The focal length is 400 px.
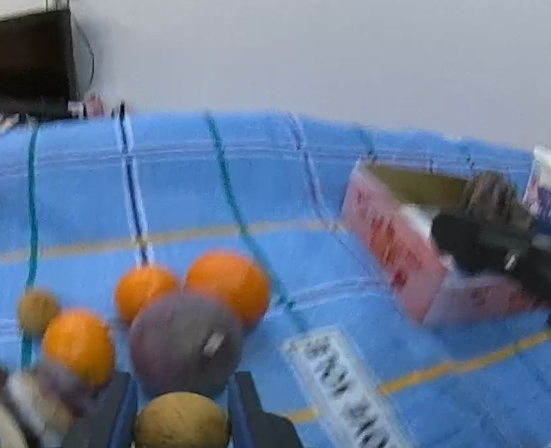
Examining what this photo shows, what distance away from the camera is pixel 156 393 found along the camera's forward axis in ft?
0.520

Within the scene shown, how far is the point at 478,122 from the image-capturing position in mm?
1207

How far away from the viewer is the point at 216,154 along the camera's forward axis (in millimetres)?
334

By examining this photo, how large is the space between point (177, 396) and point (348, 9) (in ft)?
4.456

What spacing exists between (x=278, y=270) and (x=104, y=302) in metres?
0.117

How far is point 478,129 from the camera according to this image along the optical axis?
1.215 m

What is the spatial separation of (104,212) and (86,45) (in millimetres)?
1575

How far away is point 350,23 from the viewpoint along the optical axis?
3.963 feet

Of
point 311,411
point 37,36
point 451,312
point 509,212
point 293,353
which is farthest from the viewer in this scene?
point 37,36

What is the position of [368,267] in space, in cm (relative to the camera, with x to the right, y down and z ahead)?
(7.0, 3.1, 29.3)

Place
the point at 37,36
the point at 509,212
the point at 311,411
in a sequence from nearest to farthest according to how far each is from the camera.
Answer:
the point at 509,212 → the point at 311,411 → the point at 37,36

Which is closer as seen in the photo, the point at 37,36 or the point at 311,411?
the point at 311,411

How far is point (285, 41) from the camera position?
129.7 centimetres

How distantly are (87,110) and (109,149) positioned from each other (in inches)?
52.88

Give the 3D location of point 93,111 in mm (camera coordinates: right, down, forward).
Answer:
(-698, -475, 1436)

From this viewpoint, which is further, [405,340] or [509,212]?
[405,340]

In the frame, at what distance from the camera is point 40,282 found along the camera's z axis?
0.221m

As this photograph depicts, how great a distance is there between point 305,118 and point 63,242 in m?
0.255

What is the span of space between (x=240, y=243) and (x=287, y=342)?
3.87 inches

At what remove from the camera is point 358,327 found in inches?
9.19

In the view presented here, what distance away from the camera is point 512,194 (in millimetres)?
148

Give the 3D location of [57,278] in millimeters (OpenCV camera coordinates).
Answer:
(-140, 33, 227)
